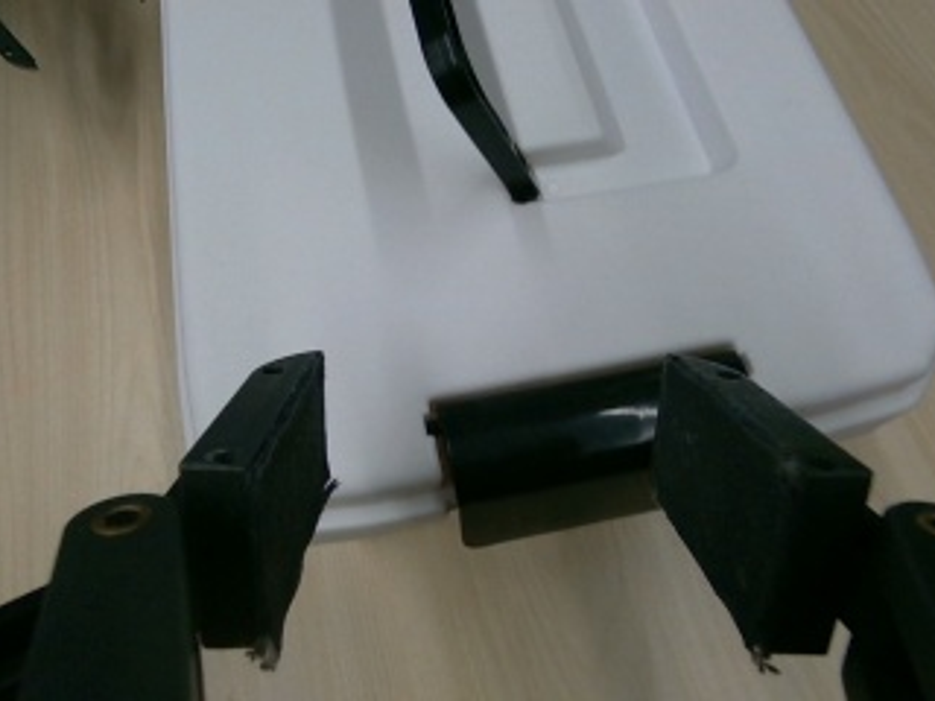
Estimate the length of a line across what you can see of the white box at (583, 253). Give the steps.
Physical size: about 17.8 cm
Edges: (175, 273), (914, 238)
Apparent size = sqrt((914 - 175)^2 + (273 - 238)^2) = 740 px
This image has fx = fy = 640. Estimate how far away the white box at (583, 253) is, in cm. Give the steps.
Distance = focal length * physical size / apparent size = 640 * 17.8 / 740 = 15.4 cm
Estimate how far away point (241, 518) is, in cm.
6.9
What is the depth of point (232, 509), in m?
0.068
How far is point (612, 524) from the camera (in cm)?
26.8
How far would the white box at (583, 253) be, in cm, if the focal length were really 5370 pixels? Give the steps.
Distance = focal length * physical size / apparent size = 5370 * 17.8 / 740 = 129.2 cm
